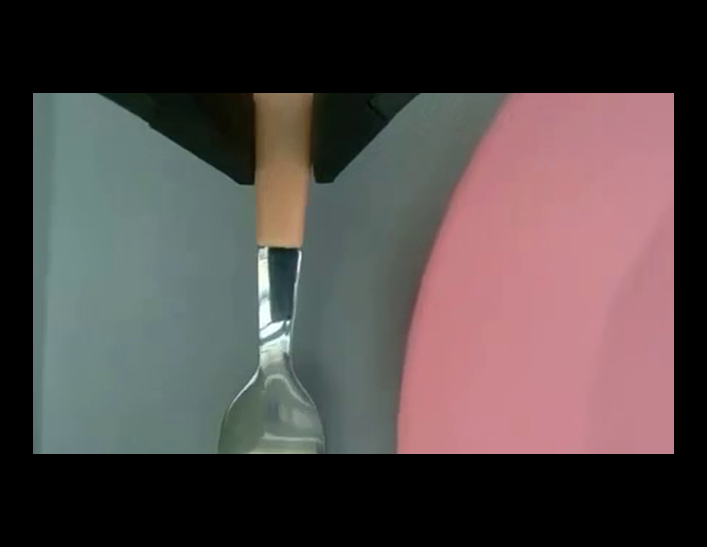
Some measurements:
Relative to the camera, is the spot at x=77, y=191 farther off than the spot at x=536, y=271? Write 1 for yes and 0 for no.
1

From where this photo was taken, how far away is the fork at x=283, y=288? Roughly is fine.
4 in.

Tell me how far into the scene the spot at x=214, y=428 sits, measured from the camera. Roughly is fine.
5 in.

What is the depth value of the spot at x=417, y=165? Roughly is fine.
4 in.

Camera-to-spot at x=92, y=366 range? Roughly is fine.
5 in.

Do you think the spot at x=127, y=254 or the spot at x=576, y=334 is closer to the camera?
The spot at x=576, y=334.

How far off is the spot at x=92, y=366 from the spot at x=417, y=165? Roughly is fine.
4 in.

